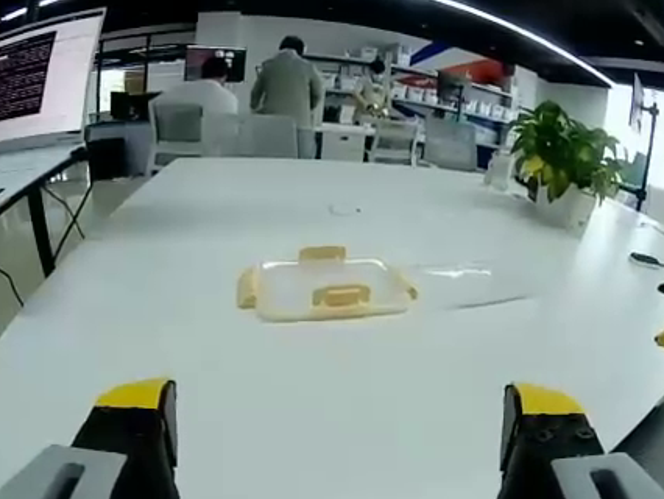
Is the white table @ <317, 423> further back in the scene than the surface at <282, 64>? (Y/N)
N
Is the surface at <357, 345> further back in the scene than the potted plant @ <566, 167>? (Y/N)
N
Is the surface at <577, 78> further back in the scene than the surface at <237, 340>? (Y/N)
Y
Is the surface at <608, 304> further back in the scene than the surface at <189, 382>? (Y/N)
Y
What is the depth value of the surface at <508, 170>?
40.8 in, roughly.
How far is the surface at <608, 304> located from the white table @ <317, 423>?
I'd say 18.8 in.
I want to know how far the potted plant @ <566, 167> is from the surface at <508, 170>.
roughly 14.6 in
